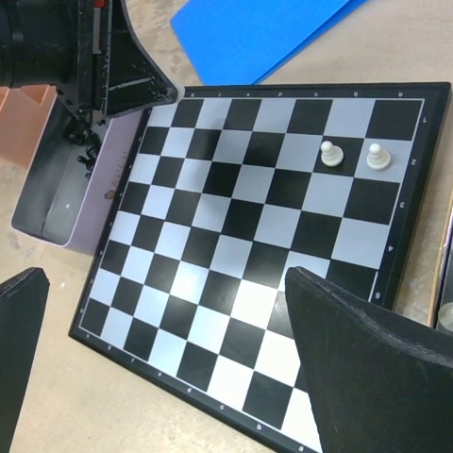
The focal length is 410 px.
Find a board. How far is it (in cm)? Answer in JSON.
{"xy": [235, 211], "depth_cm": 35.1}
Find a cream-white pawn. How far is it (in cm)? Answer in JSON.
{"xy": [379, 158], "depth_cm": 28.9}
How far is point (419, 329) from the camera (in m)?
0.09
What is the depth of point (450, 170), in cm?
28.1
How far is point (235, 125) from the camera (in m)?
0.37
